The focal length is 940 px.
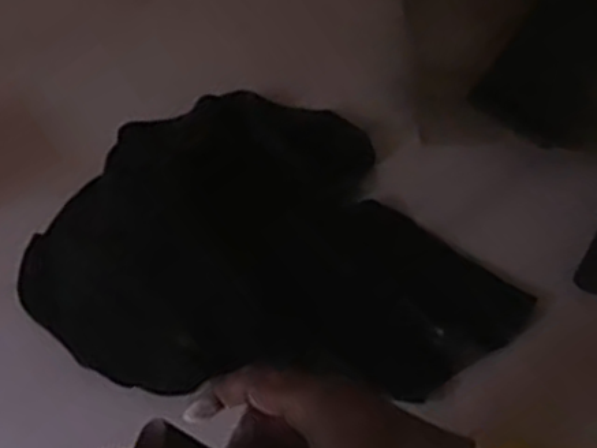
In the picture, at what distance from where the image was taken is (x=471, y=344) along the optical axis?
0.734 m

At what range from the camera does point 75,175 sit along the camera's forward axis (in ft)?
2.815

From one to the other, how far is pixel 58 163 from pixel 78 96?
0.215ft

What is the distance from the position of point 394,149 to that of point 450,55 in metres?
0.100

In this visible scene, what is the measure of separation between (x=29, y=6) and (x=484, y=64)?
420mm

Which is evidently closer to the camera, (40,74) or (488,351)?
(488,351)

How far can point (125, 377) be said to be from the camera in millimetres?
695

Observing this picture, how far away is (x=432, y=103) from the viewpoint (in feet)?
2.740

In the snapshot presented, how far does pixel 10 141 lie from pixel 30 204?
61 mm

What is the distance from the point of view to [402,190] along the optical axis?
817mm

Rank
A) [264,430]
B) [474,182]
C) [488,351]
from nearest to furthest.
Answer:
[264,430], [488,351], [474,182]

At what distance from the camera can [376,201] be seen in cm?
78.4

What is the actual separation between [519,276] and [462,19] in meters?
0.246

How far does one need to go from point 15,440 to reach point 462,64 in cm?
51.1

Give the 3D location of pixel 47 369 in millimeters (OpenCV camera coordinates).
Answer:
(-229, 132, 845)

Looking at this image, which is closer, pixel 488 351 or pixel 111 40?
pixel 488 351

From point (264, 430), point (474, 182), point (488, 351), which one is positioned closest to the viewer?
point (264, 430)

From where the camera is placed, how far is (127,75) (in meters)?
0.887

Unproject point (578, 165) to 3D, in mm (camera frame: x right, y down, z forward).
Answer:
(233, -49, 819)

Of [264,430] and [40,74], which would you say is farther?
[40,74]

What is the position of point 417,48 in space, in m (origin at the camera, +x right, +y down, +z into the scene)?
(0.108, -0.161, 0.876)

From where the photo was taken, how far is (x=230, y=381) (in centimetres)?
49.3

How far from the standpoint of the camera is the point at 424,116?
83.8 centimetres
